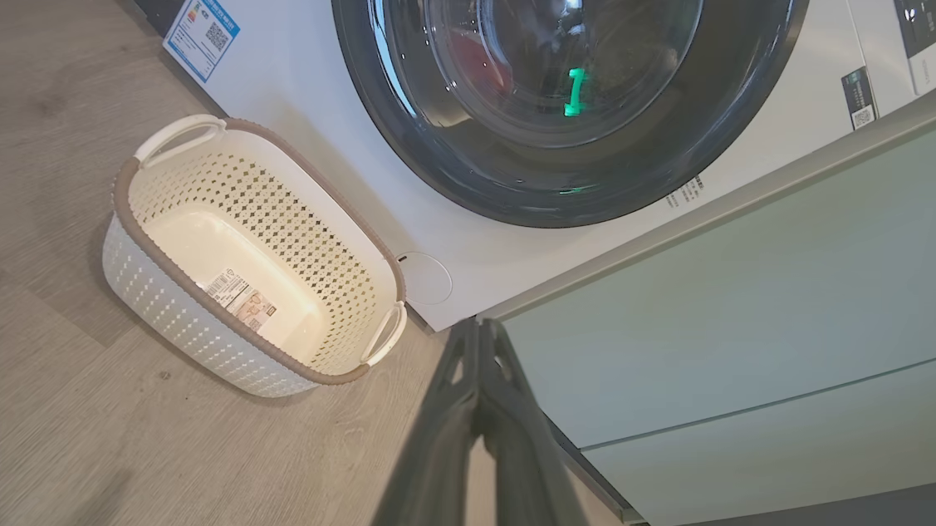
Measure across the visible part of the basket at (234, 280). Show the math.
Actual size: about 25.7 cm
Edges: (174, 345), (326, 183)
Size in pixels = sqrt((326 - 174)^2 + (345 - 183)^2) = 222 px
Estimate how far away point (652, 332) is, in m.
0.695
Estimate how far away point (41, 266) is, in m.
0.388
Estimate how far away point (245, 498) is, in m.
0.451
